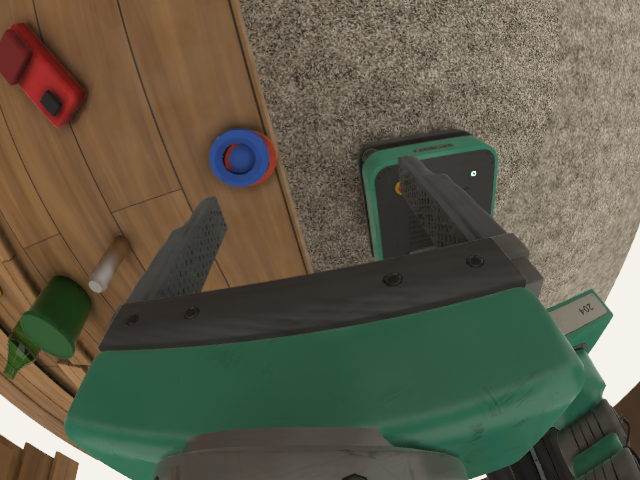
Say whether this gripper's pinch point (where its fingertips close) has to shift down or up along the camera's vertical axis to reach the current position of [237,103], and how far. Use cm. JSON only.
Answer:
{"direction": "up", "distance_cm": 12.1}

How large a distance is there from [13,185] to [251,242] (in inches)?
15.92

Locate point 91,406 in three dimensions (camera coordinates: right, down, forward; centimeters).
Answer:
(-5.1, 3.7, 4.9)

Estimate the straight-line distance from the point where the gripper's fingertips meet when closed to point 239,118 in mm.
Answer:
191

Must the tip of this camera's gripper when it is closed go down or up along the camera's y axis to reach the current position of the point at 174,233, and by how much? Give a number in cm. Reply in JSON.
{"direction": "down", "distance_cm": 2.5}

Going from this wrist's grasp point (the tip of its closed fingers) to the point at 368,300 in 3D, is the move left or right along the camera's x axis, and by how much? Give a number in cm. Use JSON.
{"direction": "right", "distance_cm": 1.7}

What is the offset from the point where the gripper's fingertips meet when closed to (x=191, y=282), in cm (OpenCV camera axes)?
(-5.2, 4.7, -5.0)

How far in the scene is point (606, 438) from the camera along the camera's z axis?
25.9cm

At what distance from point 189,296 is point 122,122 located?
1.093ft

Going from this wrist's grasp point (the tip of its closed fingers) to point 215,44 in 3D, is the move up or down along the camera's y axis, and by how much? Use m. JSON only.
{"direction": "up", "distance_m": 0.177}

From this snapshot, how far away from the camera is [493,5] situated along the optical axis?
0.805 meters

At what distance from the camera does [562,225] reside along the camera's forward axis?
4.736ft

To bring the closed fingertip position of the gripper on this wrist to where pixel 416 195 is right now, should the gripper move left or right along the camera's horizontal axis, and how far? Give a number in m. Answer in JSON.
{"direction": "right", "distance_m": 0.054}

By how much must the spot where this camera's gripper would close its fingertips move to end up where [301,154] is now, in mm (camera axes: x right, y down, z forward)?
(-61, -286, 926)

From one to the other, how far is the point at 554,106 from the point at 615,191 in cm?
93.8

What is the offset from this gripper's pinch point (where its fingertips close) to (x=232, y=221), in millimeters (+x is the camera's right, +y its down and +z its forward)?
(-106, 4, 208)

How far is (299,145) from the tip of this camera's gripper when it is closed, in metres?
0.961

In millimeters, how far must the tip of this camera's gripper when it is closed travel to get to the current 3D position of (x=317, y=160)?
983

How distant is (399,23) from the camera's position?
0.859m

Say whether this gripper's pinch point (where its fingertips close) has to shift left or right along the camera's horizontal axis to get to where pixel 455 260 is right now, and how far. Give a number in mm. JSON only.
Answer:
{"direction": "right", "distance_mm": 39}
